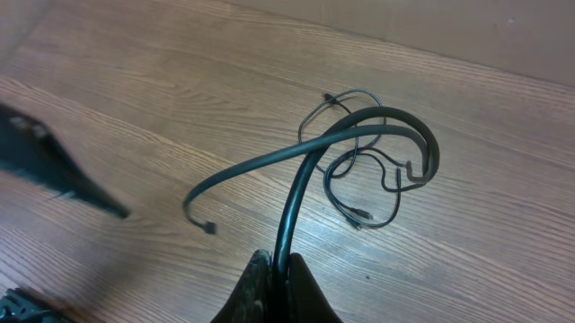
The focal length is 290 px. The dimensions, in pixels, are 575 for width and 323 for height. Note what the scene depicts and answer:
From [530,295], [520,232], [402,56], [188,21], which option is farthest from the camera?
[188,21]

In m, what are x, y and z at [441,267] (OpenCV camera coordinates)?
(0.259, 0.178, 0.477)

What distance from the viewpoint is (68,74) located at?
0.71 m

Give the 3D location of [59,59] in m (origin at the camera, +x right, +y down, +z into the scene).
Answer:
(-0.566, -0.253, 0.725)

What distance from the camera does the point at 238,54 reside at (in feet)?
2.20

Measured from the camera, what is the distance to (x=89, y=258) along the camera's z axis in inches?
21.54

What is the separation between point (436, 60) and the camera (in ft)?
2.00

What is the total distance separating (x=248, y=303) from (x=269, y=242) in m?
0.47

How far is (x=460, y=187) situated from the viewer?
1.697 feet

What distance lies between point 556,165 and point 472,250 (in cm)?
22.4

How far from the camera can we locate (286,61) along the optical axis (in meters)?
0.65

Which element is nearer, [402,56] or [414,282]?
[414,282]

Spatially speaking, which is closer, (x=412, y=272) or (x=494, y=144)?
(x=412, y=272)

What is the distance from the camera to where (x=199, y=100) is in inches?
25.13

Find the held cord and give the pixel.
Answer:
(296, 194)

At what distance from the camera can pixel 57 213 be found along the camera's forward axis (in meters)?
0.58

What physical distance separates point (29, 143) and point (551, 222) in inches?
26.38

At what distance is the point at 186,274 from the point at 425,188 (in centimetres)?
45.6
